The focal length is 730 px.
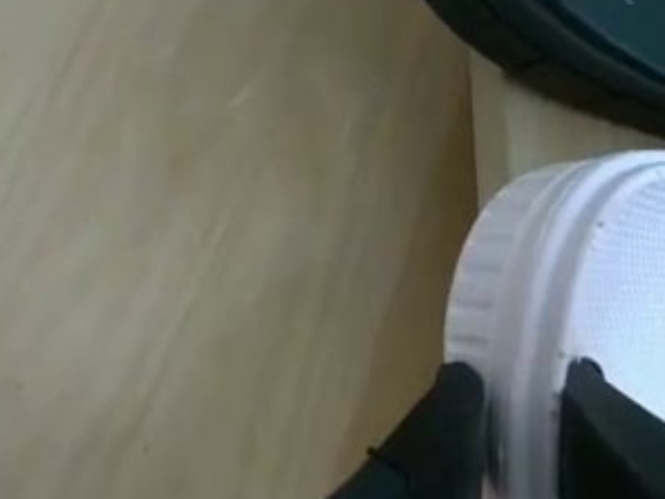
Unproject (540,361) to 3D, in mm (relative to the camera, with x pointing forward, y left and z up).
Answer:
(100, -30, -16)

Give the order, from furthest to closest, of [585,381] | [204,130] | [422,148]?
[422,148], [204,130], [585,381]

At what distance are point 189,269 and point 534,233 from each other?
0.086m

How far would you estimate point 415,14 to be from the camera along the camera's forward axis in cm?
21.2

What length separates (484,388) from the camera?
3.93 inches

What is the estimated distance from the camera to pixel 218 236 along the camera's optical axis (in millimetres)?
175

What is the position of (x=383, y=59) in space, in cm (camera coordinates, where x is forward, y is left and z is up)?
(20.4, -1.5, 5.3)

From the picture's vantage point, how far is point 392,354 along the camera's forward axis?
0.620 ft

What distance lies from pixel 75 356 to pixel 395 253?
82mm

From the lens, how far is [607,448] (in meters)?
0.072

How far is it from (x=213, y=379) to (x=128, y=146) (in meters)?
0.055

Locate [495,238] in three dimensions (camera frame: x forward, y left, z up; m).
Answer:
(0.122, -0.028, 0.002)

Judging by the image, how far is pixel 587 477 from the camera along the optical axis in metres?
0.079

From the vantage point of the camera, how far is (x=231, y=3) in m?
0.187

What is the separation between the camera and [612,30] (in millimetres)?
148

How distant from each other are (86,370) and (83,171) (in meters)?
0.042

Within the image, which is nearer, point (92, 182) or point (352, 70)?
point (92, 182)

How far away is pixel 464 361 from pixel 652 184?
50 mm

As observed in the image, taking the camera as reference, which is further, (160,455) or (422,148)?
(422,148)

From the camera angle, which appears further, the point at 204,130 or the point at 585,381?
the point at 204,130

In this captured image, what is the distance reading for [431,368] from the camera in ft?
0.635

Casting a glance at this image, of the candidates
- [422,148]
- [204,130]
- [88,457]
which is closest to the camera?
[88,457]

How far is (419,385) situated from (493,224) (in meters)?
0.077
